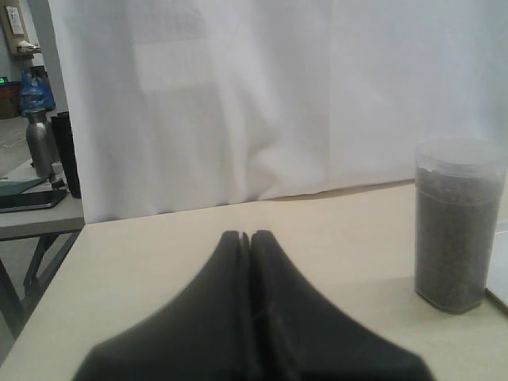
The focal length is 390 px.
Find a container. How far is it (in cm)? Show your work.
Location: (456, 226)
Edges: (459, 313), (460, 138)
Size in the image = √((460 − 459)² + (313 − 138)²) = 175 px
Real size ≈ 19.1 cm
Distance = focal length × real size / size in the image = 390 × 19.1 / 175 = 42.6 cm
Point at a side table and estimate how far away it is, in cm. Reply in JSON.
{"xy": [36, 211], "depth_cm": 87.6}
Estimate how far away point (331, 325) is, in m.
0.07
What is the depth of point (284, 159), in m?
0.71
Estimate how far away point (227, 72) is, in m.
0.64
